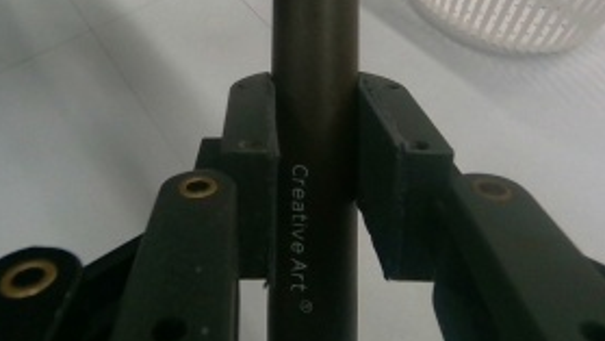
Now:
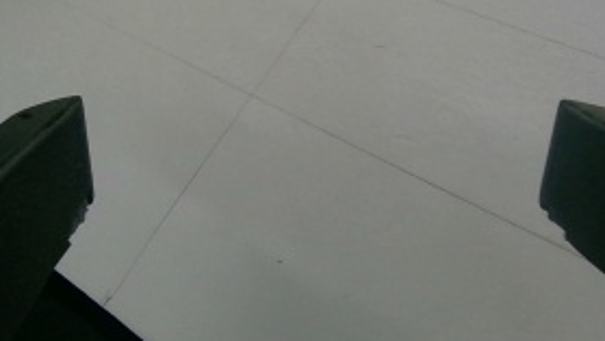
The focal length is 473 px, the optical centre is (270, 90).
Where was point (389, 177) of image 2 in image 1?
out of view
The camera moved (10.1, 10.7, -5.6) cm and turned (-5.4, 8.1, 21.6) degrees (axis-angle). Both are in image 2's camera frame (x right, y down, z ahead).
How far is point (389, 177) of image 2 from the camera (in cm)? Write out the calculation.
Same point in image 1: out of view, so can't triangulate
Depth ~ 19.9 cm
